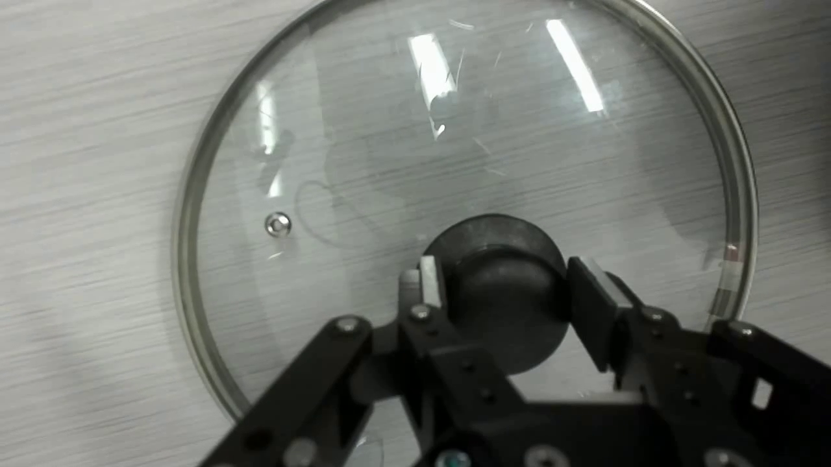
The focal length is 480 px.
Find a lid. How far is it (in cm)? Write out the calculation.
Pixel: (419, 114)
Edges: (176, 229), (737, 121)
Size in the image = √((737 - 176)² + (229 - 121)²) = 571 px
Physical size ≈ 24.2 cm
Distance = focal length × physical size / size in the image = 480 × 24.2 / 571 = 20.3 cm
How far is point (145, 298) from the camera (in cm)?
22.0
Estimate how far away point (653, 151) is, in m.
0.221
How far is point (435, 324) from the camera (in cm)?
12.1
